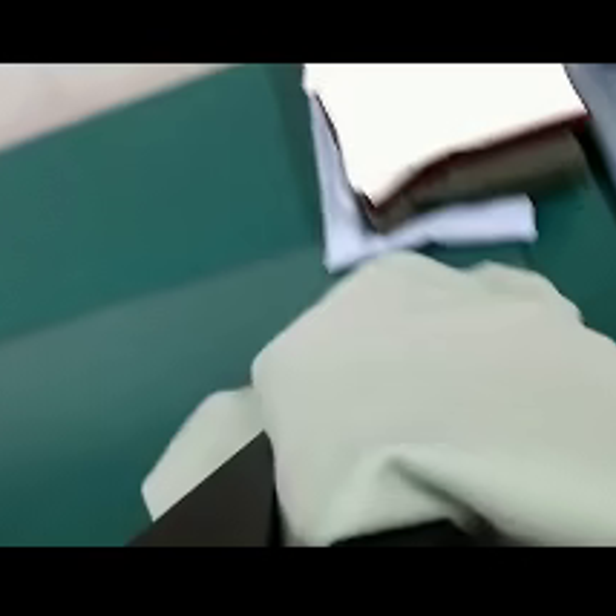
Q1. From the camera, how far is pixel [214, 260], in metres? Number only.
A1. 0.696

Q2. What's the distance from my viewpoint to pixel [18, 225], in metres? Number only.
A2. 0.787

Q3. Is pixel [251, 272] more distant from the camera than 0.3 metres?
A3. Yes

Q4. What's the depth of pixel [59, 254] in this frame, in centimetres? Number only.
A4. 74.9

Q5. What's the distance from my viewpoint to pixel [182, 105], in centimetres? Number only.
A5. 82.6

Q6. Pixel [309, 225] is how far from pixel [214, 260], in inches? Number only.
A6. 4.2

